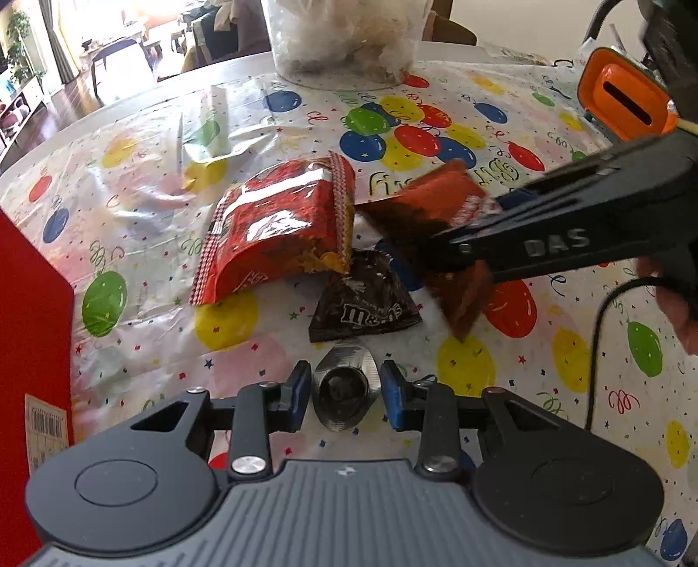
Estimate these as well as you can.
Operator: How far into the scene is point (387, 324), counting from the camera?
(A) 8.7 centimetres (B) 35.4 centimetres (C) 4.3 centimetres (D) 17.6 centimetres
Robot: (D) 17.6 centimetres
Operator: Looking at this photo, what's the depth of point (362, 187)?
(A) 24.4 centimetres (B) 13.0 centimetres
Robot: (A) 24.4 centimetres
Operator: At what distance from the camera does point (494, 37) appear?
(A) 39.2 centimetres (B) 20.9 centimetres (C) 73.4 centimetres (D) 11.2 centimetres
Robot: (C) 73.4 centimetres
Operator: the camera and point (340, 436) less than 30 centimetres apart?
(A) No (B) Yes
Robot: (B) Yes
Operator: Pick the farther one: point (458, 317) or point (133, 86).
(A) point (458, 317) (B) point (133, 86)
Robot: (B) point (133, 86)
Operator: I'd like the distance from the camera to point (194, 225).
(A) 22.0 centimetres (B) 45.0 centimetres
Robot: (A) 22.0 centimetres
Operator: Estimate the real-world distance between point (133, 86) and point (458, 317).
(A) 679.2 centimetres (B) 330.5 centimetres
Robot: (B) 330.5 centimetres
